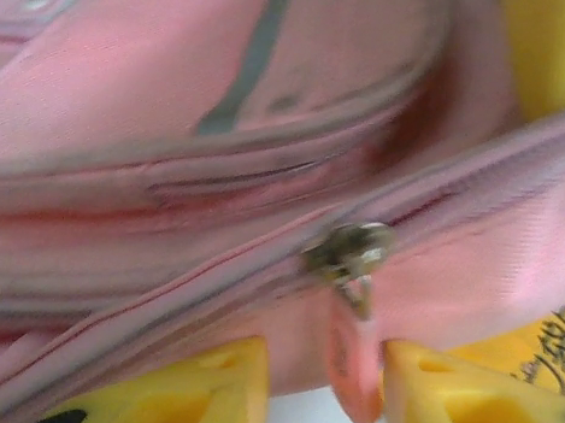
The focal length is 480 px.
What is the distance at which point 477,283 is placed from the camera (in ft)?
0.264

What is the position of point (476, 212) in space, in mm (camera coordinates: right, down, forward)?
(31, 0, 73)

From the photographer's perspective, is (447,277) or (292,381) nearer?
(447,277)

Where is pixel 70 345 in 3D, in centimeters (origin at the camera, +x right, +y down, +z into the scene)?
(-3.8, 2.4, 9.0)

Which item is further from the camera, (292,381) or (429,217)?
(292,381)

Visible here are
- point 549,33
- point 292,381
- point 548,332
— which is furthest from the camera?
point 548,332

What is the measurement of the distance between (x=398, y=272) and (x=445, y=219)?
0.012 meters

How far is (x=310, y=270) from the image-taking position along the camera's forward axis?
75mm

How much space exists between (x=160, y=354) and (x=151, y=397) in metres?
0.017

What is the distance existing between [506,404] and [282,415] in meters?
0.124

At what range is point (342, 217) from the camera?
0.072 meters

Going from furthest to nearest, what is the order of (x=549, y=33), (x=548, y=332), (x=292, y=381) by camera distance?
(x=548, y=332)
(x=292, y=381)
(x=549, y=33)

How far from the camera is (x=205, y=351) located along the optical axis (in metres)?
0.086

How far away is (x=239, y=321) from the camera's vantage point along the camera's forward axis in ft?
0.280

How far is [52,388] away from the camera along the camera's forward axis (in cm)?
9.0

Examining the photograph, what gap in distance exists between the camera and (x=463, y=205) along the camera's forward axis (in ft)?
0.237

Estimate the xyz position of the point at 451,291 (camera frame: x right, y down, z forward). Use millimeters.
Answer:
(29, 14, 81)

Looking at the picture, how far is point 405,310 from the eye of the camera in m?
0.084

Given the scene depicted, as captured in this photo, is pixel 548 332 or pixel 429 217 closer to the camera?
pixel 429 217

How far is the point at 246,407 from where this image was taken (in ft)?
0.228

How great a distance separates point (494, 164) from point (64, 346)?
8.1 centimetres

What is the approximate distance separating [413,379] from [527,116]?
50 millimetres
